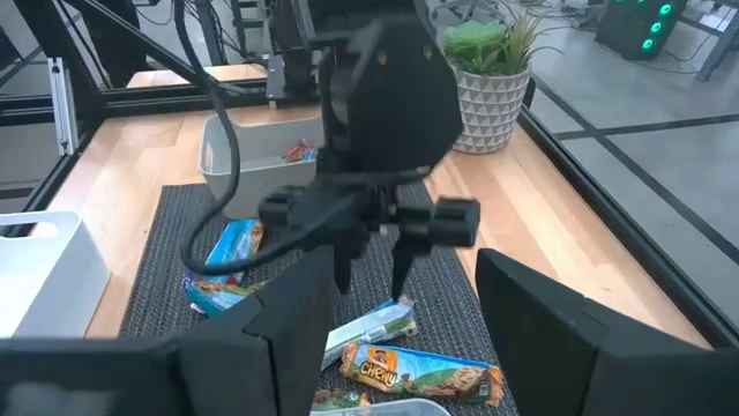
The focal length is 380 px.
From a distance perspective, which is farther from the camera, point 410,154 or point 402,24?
point 410,154

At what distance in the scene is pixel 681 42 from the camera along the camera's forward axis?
3116 mm

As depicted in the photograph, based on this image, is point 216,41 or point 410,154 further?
point 216,41

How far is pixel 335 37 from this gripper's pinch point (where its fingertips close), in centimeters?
16.5

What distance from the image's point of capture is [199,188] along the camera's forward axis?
0.52 meters

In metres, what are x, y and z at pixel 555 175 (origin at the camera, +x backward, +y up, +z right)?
(-0.541, 0.044, 0.271)

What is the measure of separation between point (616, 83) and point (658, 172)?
1113 mm

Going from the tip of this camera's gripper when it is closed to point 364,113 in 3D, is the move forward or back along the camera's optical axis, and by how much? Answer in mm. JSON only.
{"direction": "forward", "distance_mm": 84}

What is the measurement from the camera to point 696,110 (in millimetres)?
2433

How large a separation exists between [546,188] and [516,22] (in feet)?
0.75

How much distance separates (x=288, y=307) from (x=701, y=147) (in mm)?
2823

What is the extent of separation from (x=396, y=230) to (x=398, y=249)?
0.548 ft

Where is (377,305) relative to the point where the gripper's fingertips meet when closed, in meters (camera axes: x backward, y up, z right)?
(-0.277, -0.084, -0.002)

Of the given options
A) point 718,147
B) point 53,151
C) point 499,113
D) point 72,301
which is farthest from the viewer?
point 718,147

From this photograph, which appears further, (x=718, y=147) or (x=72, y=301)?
(x=718, y=147)

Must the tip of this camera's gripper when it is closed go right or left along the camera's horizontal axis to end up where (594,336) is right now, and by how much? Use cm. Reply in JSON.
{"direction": "right", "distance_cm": 2.5}

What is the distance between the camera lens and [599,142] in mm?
2155

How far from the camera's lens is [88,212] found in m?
0.49

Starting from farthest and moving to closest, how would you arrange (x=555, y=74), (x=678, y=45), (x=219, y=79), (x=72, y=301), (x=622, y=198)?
(x=678, y=45)
(x=555, y=74)
(x=622, y=198)
(x=219, y=79)
(x=72, y=301)

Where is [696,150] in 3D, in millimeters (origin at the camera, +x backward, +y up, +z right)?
(-2087, 308, 1846)

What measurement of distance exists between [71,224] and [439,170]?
445mm

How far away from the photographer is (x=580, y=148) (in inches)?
83.28

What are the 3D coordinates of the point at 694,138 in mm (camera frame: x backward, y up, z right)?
(-2188, 398, 1921)

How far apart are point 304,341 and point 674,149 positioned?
8.833 feet

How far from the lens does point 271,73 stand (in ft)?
2.38

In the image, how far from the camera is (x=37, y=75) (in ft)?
9.06

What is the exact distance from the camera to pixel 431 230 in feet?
0.90
